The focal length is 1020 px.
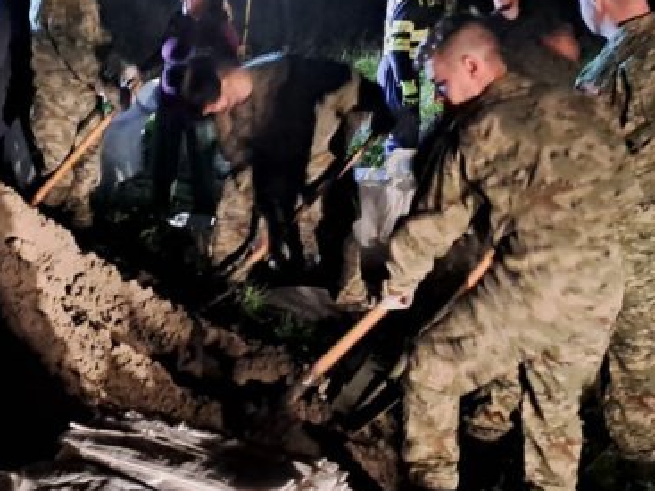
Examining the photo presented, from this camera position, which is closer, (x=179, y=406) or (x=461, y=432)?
(x=179, y=406)

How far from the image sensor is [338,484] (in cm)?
239

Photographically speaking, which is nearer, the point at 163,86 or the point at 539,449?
the point at 539,449

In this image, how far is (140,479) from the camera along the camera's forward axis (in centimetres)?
222

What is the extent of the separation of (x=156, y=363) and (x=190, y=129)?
3178 millimetres

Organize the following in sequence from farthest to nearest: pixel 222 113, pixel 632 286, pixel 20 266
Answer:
pixel 222 113 > pixel 632 286 > pixel 20 266

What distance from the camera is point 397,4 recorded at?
26.6 feet

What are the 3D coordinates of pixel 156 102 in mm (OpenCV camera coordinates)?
(-1255, -1041, 7306)

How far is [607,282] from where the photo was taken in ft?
12.0

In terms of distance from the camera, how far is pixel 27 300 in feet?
11.3

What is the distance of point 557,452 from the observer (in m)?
3.76

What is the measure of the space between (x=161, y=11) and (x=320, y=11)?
296 centimetres

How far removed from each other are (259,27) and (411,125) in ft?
26.0

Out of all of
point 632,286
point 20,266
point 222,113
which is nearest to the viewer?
point 20,266

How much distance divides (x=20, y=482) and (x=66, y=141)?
3831 millimetres

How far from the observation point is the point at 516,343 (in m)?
3.65

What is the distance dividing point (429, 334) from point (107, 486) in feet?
5.75

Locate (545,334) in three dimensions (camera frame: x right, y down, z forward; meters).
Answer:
(0.74, 0.31, 3.64)

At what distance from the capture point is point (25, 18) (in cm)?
583

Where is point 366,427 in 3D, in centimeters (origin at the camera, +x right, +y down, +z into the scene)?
(15, 74, 417)

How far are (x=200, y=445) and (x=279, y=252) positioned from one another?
3416 mm

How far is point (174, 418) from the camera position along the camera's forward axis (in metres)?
3.57
